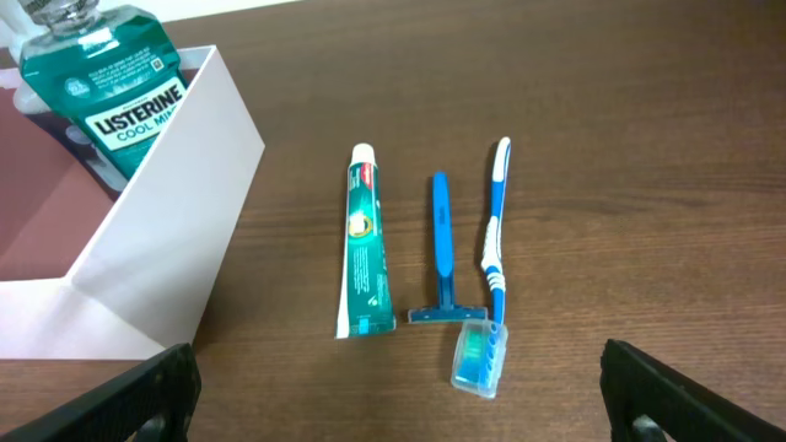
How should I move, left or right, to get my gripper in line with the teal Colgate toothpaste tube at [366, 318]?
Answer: Left.
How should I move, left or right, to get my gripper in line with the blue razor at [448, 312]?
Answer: Right.
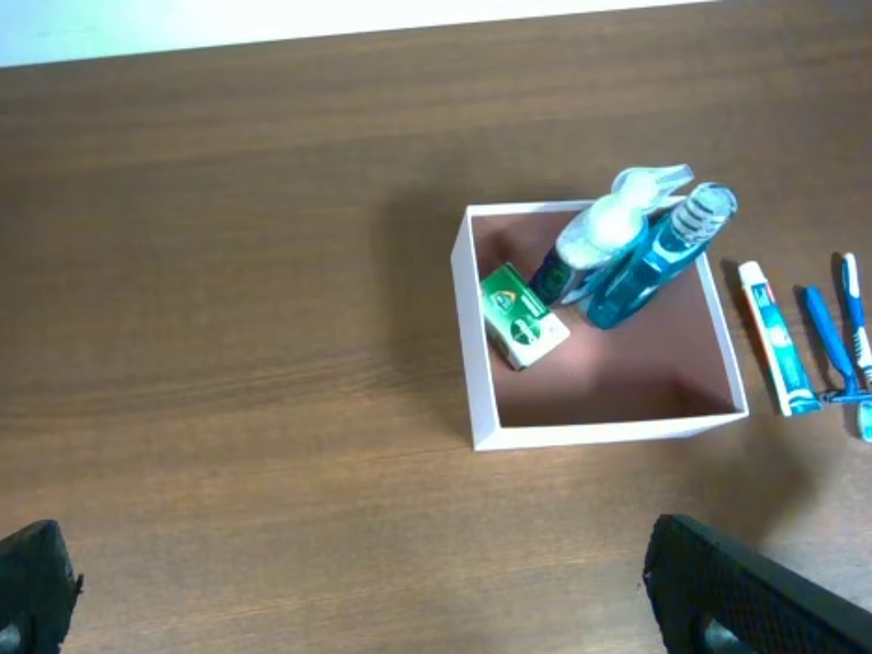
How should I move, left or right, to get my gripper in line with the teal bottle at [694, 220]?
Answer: Right.
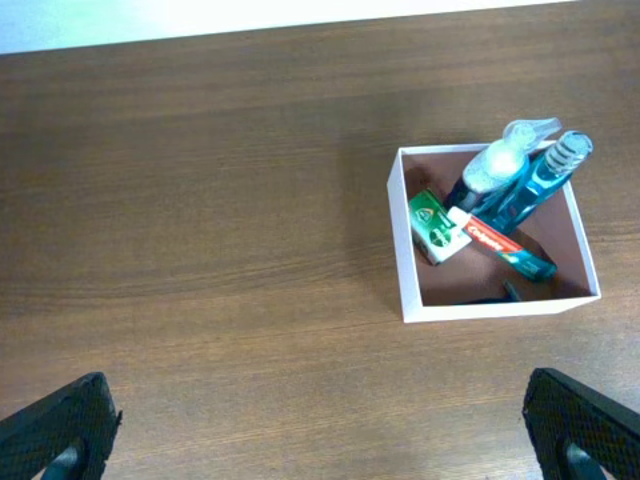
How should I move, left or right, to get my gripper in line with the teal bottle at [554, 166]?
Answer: Right.
